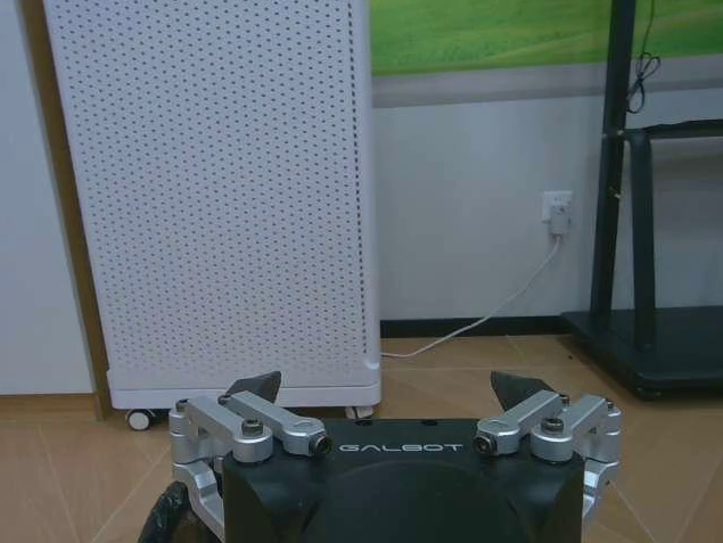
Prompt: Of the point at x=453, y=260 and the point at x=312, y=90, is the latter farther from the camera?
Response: No.

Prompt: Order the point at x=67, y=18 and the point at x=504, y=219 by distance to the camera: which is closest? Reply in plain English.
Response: Going with the point at x=67, y=18.

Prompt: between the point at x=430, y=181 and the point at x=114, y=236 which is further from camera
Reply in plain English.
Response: the point at x=430, y=181

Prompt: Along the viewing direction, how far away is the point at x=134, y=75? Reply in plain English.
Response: Looks like 80 cm.

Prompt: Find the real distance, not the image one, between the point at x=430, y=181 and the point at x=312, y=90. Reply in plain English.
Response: Looks like 61 cm.

